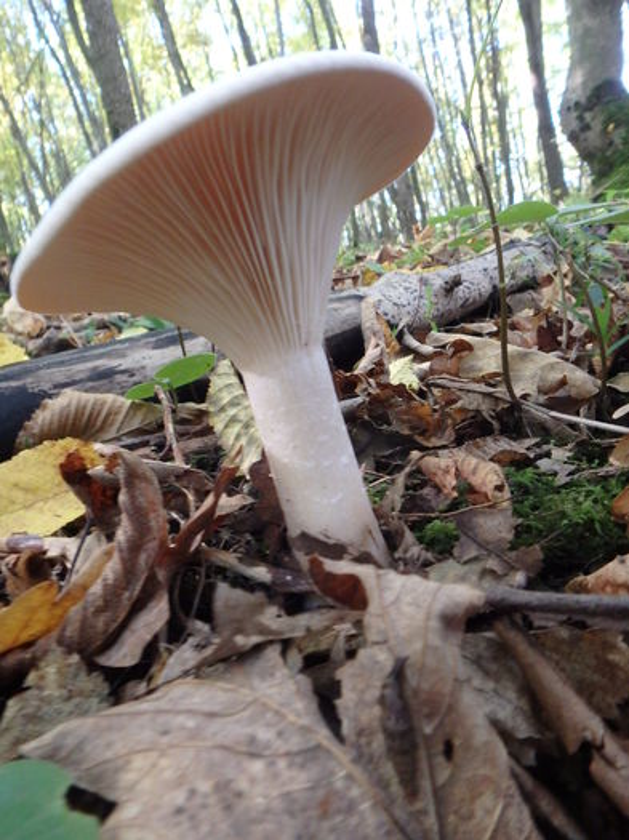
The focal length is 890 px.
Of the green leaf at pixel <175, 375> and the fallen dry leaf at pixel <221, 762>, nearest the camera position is the fallen dry leaf.
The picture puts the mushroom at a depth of 21.1cm.
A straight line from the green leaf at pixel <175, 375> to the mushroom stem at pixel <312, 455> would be 7.7cm long.
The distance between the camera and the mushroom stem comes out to 22.8cm.
